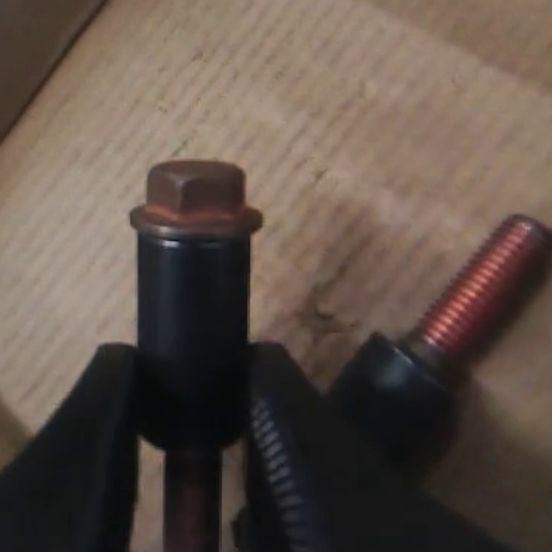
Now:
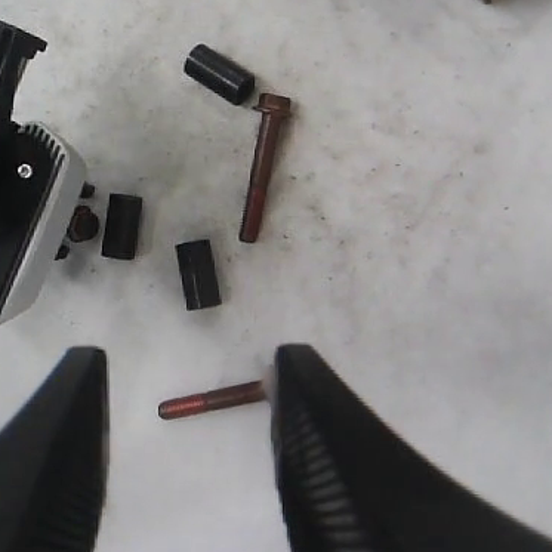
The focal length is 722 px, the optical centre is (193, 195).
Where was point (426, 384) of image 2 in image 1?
out of view
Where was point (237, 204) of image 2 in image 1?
out of view
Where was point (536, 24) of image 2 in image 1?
out of view
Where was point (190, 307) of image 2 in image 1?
out of view
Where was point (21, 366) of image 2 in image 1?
out of view
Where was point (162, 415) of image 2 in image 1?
out of view
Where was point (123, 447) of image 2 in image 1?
out of view
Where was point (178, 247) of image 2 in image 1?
out of view
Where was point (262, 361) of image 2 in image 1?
out of view
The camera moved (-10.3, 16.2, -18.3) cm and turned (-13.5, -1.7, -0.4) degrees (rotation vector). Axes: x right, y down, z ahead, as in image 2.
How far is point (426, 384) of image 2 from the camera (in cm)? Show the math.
Match in image 1: out of view, so can't triangulate
Depth by eye: about 32.8 cm
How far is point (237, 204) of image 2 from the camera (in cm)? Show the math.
Match in image 1: out of view, so can't triangulate
Depth by eye: about 36.6 cm
